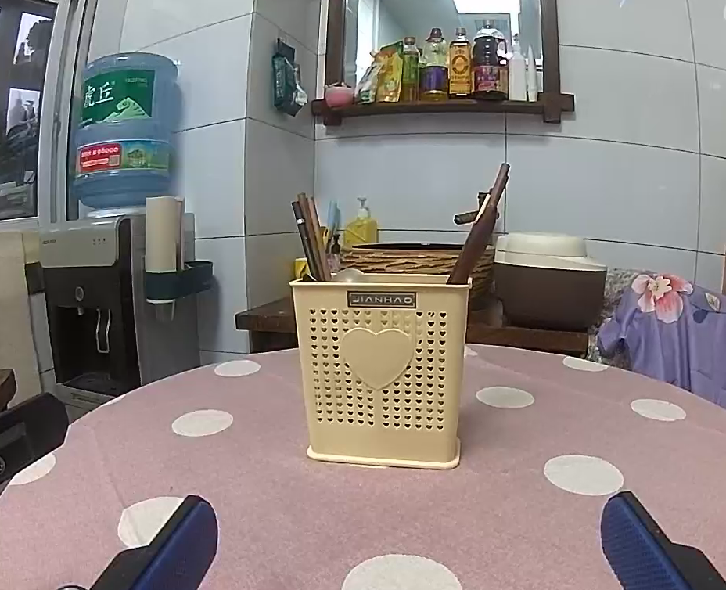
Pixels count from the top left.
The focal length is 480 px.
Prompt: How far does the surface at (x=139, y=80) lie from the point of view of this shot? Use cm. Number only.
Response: 98.9

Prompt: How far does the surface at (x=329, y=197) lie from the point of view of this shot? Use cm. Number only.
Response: 151.3

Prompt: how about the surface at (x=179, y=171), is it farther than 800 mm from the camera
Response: yes

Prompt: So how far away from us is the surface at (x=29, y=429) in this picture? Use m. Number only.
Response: 0.120

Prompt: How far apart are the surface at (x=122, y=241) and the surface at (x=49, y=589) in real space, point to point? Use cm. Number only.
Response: 86.8

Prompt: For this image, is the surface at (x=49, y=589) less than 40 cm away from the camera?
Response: yes

